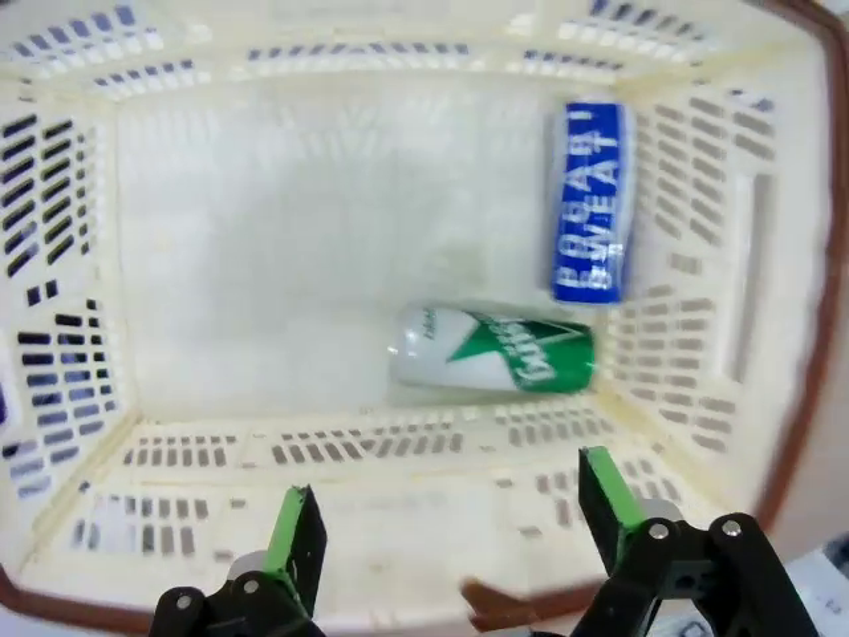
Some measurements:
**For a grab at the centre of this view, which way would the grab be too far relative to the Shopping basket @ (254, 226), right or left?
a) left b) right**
b) right

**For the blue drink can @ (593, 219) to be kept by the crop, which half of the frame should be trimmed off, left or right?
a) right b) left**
b) left

